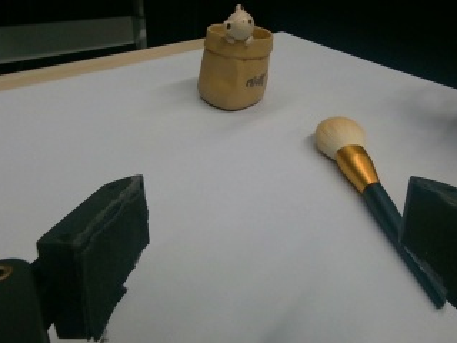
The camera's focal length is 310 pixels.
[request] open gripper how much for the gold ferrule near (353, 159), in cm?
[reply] about 2.6 centimetres
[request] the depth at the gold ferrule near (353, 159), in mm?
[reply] about 270 millimetres
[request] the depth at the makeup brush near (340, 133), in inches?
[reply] about 11.3 inches
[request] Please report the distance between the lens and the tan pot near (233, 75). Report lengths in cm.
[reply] about 32.8 centimetres
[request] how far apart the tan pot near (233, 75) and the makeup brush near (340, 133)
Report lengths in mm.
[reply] about 128 millimetres
